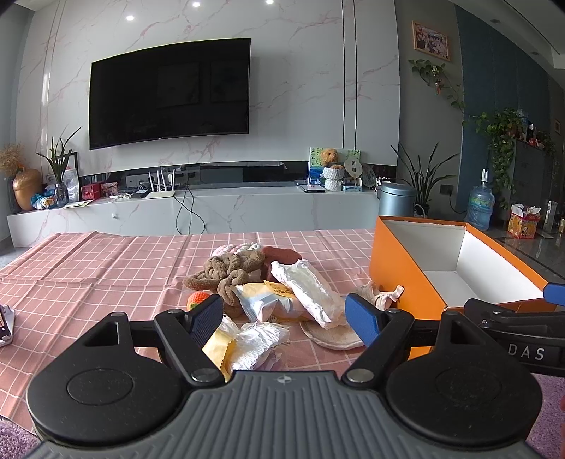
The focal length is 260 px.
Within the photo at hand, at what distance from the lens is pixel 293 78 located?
5.367ft

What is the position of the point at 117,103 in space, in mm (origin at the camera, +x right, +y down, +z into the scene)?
(-1170, -936, 1412)

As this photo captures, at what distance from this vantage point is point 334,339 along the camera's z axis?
0.320 metres

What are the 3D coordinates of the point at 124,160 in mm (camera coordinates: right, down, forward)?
(-1195, -571, 1665)

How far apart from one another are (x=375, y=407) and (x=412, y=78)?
2.412m

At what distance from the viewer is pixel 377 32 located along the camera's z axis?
154.5 centimetres

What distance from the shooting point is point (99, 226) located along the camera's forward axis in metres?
1.539

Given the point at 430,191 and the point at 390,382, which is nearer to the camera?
the point at 390,382

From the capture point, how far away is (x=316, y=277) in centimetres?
34.0

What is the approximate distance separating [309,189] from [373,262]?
1.359 metres

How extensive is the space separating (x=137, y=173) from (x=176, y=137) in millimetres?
405

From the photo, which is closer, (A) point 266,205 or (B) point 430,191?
(A) point 266,205

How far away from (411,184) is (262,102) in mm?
1371

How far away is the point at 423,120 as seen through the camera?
6.130 ft

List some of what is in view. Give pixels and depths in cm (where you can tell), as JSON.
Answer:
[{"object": "yellow packet", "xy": [219, 347], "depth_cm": 23.2}, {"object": "crumpled beige cloth", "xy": [380, 295]}, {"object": "table", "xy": [88, 269], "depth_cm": 47.5}]

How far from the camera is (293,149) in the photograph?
1.823 metres

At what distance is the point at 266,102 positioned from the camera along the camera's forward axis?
167.8 centimetres

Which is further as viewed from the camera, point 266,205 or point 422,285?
point 266,205
